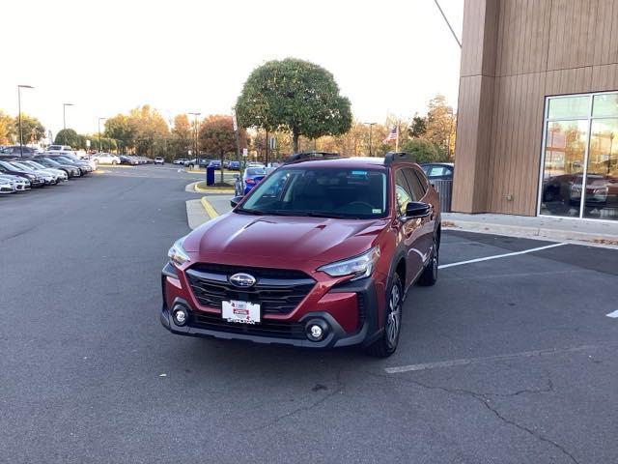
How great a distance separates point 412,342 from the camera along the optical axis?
530 centimetres

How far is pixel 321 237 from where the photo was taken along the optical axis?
4.49 m

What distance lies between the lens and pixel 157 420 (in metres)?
3.68

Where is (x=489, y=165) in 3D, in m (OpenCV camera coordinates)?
(5.10, -1.87, 15.63)

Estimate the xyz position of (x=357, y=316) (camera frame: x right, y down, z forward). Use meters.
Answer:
(0.37, 0.63, 4.14)

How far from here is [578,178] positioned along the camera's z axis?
46.8 ft

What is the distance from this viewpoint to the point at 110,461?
3186mm

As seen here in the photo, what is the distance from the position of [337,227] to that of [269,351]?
1.28 m

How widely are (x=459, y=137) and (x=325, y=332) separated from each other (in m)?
12.8

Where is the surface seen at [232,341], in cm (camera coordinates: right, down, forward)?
(-59, 85, 426)

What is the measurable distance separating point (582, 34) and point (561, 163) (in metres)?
3.21

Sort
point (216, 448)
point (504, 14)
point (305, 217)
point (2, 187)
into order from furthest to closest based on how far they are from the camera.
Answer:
point (2, 187)
point (504, 14)
point (305, 217)
point (216, 448)

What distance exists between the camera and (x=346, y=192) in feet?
18.2

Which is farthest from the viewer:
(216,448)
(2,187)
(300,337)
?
(2,187)

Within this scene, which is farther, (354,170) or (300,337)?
(354,170)

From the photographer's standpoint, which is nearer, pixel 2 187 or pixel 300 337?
pixel 300 337

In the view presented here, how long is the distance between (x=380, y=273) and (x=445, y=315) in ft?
7.13

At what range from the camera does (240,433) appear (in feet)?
11.5

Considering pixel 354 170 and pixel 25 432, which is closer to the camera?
pixel 25 432

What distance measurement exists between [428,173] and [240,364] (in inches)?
578

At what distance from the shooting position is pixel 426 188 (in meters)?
7.32

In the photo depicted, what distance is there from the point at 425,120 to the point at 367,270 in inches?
2035

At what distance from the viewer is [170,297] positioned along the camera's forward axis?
14.7ft
